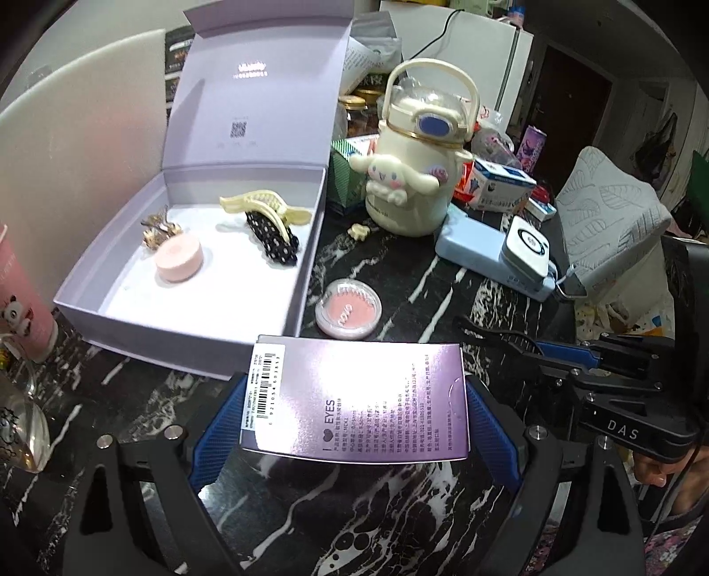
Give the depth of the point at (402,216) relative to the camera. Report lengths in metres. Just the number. 0.272
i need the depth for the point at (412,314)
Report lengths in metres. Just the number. 0.236
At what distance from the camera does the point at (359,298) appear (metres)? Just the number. 0.228
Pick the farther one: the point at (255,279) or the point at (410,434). point at (255,279)
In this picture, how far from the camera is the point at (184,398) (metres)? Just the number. 0.161
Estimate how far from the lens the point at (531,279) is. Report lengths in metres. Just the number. 0.240
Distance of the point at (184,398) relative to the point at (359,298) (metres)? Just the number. 0.162
